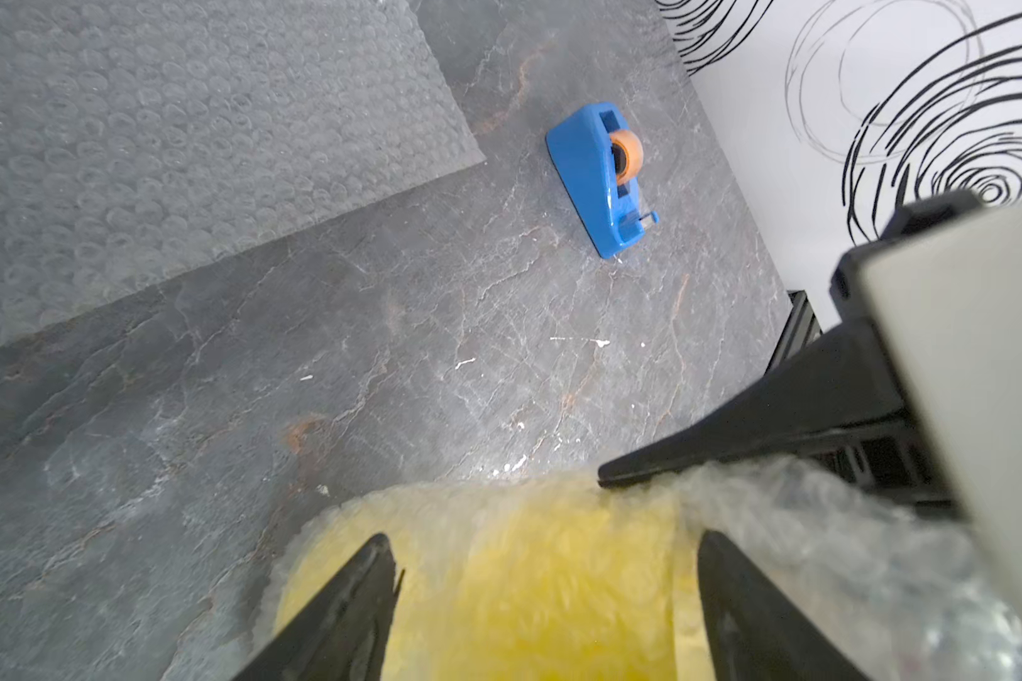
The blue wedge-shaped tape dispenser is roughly 6.7 cm across.
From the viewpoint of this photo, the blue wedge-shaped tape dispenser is 35.4 cm away.
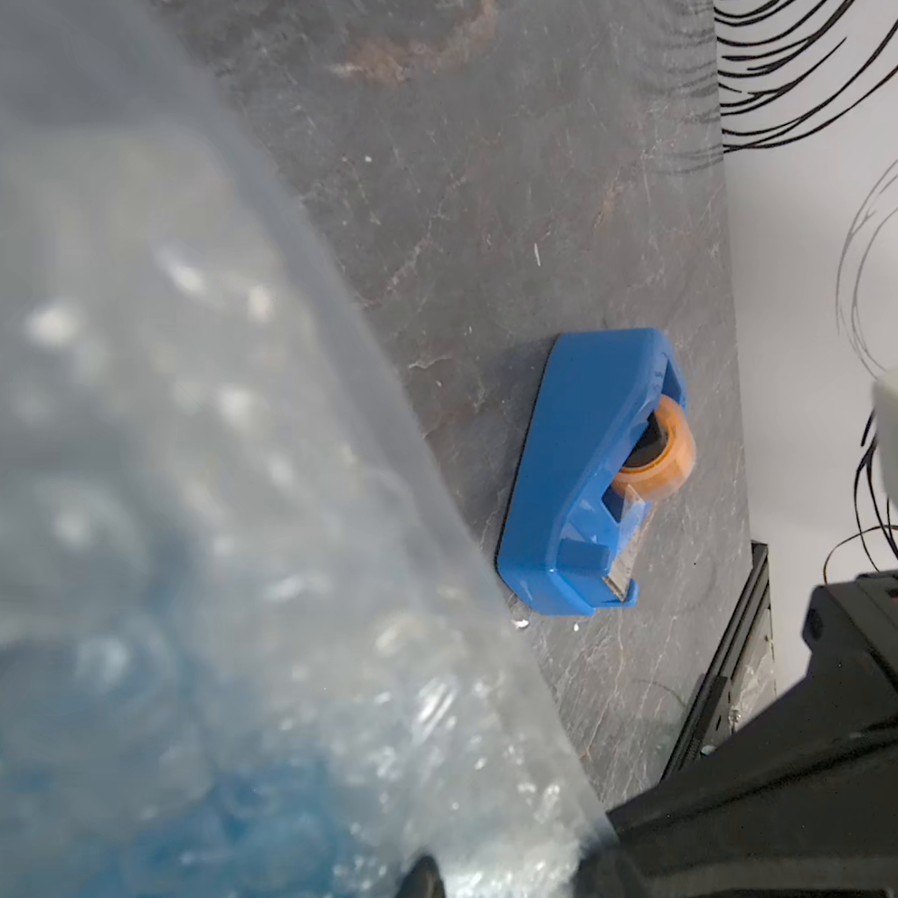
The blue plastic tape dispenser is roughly 6.7 cm across.
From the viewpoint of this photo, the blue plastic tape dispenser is 24.5 cm away.
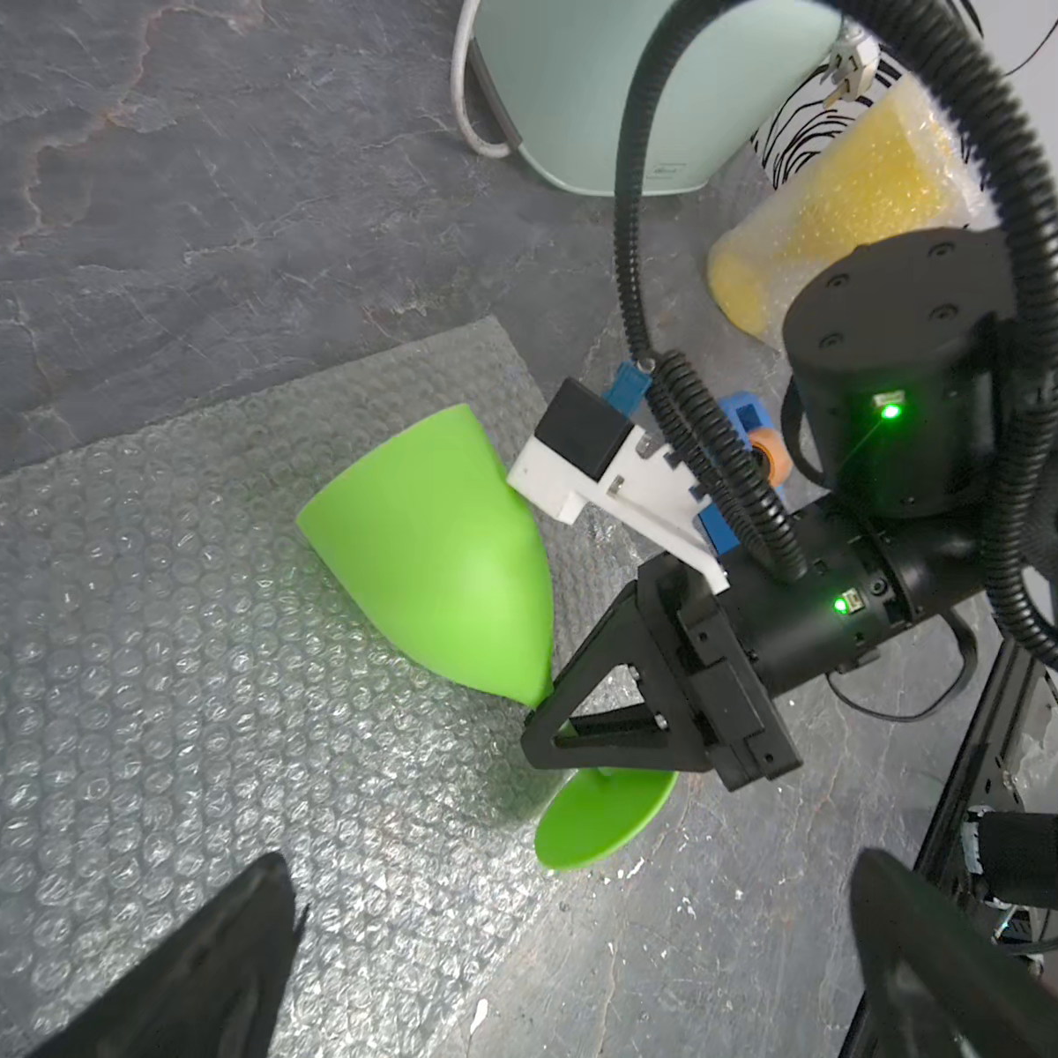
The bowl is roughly 6.8 cm across.
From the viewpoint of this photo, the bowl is 20.4 cm away.
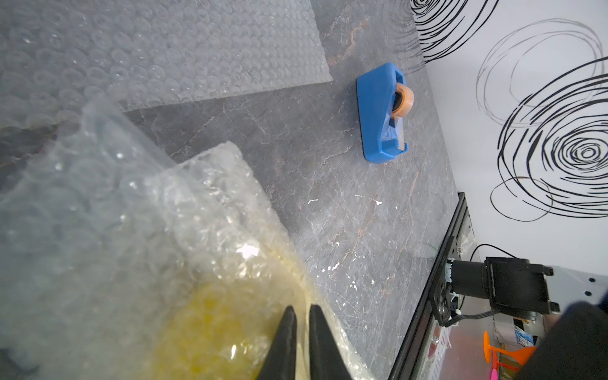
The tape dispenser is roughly 6.7 cm across.
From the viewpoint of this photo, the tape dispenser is 28.5 cm away.
